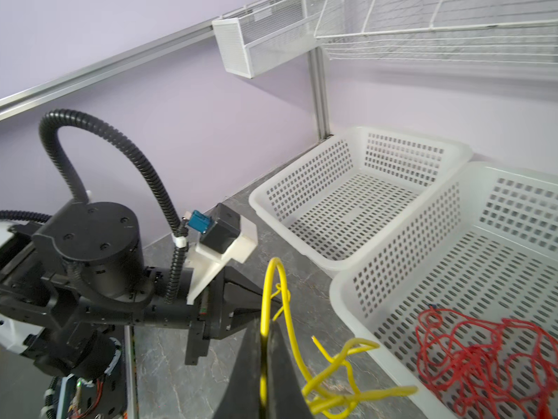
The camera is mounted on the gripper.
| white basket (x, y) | (343,293) |
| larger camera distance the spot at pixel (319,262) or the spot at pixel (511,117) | spot at pixel (511,117) |
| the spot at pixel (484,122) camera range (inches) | 18 |
